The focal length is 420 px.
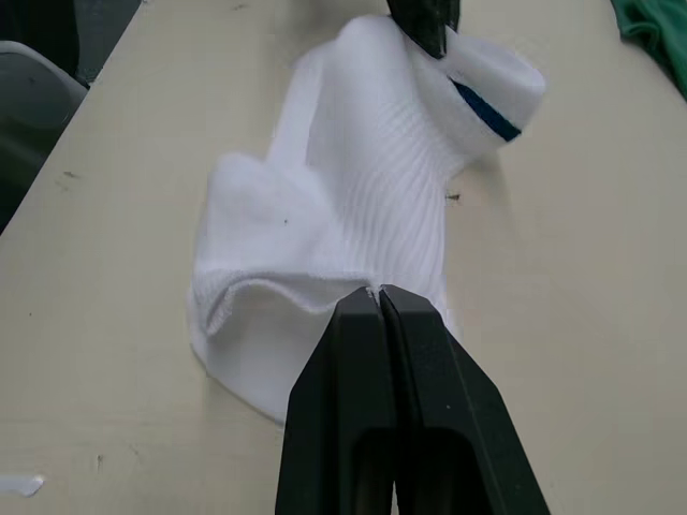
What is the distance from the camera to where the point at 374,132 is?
0.166 metres

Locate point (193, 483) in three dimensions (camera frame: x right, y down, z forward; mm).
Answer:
(-45, 69, 125)

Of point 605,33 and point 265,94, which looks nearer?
point 265,94

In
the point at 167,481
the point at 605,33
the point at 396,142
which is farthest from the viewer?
the point at 605,33

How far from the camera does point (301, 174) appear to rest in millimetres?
170

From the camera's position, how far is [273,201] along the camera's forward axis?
0.151 meters

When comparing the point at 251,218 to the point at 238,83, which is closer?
the point at 251,218

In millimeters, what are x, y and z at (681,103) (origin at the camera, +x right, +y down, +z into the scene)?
(251, -113, 307)

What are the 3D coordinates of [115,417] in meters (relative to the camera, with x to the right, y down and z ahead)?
(-0.070, 0.050, 0.127)

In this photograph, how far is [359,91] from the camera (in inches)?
6.98

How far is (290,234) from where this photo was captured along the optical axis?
0.143 metres

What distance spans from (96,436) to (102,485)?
0.014 metres

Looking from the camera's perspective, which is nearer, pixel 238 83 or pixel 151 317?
pixel 151 317

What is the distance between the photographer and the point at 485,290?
0.598 feet

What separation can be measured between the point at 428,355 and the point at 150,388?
0.104 m

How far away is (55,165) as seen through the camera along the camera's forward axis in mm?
161

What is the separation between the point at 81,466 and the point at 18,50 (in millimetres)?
274

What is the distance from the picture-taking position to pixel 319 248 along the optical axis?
141mm

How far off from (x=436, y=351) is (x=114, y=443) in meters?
0.109

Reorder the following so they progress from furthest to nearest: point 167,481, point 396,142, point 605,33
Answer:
point 605,33 → point 396,142 → point 167,481

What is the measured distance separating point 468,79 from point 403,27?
42 millimetres

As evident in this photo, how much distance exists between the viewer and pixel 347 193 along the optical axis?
15.7 cm
